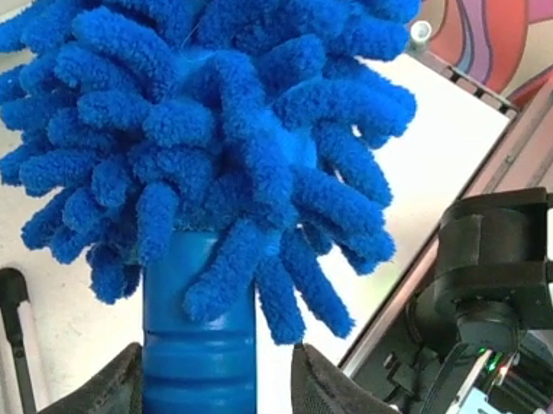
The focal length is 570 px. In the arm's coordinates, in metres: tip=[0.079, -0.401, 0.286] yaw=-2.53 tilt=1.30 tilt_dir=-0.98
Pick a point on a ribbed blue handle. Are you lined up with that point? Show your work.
Ribbed blue handle: at (200, 366)
Spot straight below the gripper: (217, 354)
Gap right in the picture ≈ -0.005 m
Gap up in the picture ≈ -0.010 m
Picture right, in the arm's axes = (cos(yaw), sin(yaw)) = (cos(-2.53), sin(-2.53)) = (-0.819, -0.574)
Picture up, in the arm's axes = (-sin(yaw), cos(yaw)) = (0.574, -0.819)
Move = gap right · picture right + gap up · picture up = -0.005 · (-0.819, -0.574) + (-0.010) · (0.574, -0.819) = (-0.002, 0.011) m
New position = tip + move = (0.079, -0.401) + (-0.002, 0.011) = (0.077, -0.390) m
Distance to move = √((-0.002)² + 0.011²) = 0.011 m
Lined up (within 0.02 m)? 0.011 < 0.02, so yes
